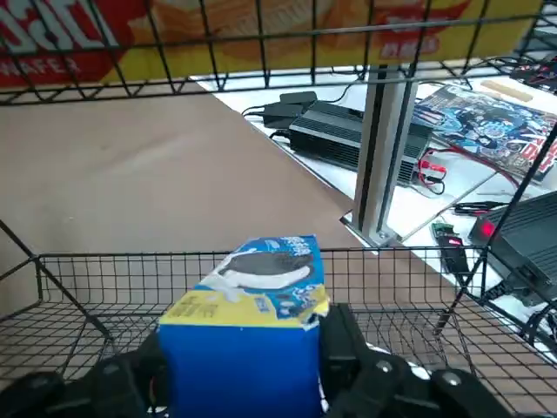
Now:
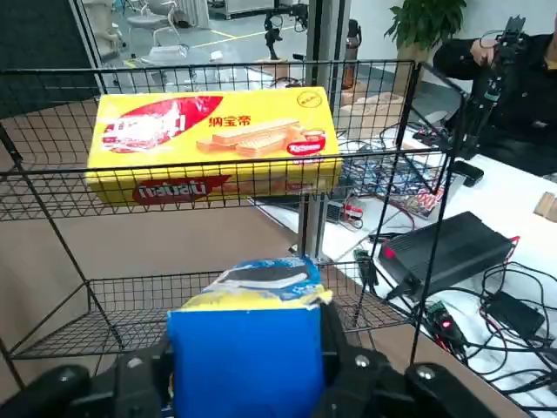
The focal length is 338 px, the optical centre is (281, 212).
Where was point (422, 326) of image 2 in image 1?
[543, 344]
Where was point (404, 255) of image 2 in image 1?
[517, 236]
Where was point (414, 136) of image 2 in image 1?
[513, 75]
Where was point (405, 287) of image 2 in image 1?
[517, 284]
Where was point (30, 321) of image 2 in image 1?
[8, 298]
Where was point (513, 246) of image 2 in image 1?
out of view
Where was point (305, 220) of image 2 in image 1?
[365, 181]
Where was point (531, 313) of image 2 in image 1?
out of view
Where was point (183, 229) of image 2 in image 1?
[204, 188]
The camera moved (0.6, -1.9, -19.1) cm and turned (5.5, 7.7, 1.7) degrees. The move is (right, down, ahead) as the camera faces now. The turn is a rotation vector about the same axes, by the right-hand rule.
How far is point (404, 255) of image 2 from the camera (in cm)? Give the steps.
Same point in image 1: (517, 236)
Lens distortion: small
With the camera's turn undone = (517, 236) rotated by (-5.5, -7.7, -1.7) degrees = (458, 260)
Shift in x = 458 - 404 = 54 px
Pixels from centre = 458 - 281 = 177 px
Depth = (focal length * move right - pixels from centre * move ahead) / shift = (338 * 0.6 - 177 * (-19.1)) / 54 = (202.8 - (-3380.7)) / 54 = 3583.5 / 54 = 66.4 cm
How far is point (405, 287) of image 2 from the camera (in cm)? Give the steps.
Same point in image 1: (517, 284)
Lens distortion: small
With the camera's turn undone = (517, 284) rotated by (-5.5, -7.7, -1.7) degrees = (462, 305)
Shift in x = 462 - 405 = 57 px
Pixels from centre = 462 - 281 = 181 px
Depth = (focal length * move right - pixels from centre * move ahead) / shift = (338 * 0.6 - 181 * (-19.1)) / 57 = (202.8 - (-3457.1)) / 57 = 3659.9 / 57 = 64.2 cm
